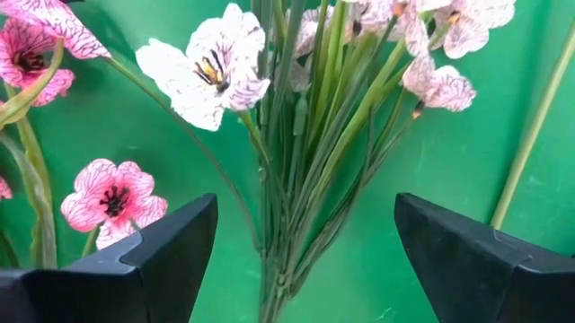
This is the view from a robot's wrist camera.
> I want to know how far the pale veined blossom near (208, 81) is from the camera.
around 2.9 inches
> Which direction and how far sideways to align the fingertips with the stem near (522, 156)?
right by 4.1 inches
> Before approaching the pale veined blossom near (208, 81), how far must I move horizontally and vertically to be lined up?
left by 1.2 inches; up by 1.9 inches
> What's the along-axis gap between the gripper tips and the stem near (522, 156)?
around 1.5 inches
